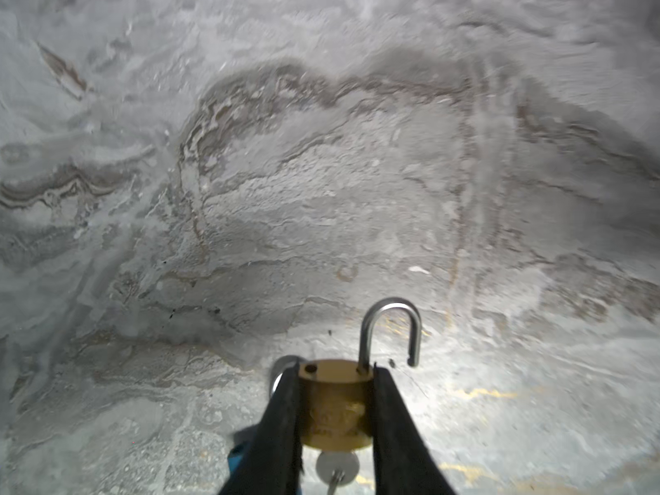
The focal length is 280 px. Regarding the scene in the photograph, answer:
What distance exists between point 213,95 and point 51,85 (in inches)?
4.46

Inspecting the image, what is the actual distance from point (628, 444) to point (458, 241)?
17.0 cm

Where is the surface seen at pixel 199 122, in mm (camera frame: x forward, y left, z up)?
(198, 93, 84)

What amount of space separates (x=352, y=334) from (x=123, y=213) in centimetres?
17.3

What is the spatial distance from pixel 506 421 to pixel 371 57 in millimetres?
262

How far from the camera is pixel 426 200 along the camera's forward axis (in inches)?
7.82

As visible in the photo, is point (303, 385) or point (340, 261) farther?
point (340, 261)

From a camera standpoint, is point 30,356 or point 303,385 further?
point 30,356

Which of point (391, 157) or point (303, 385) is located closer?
point (303, 385)

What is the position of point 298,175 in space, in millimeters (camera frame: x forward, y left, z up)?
(197, 22, 49)

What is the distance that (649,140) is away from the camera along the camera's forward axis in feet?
0.68

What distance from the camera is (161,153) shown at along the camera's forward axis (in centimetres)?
19.5

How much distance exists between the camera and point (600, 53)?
0.699ft

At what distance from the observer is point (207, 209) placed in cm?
19.3

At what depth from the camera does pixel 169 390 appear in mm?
183

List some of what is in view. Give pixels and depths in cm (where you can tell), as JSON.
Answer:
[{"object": "marble table", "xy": [164, 215], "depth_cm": 19.2}, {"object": "brass padlock", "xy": [335, 411], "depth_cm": 7.6}, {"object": "key", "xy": [338, 473]}]

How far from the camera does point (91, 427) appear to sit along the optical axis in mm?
181

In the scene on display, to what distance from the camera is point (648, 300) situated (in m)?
0.20
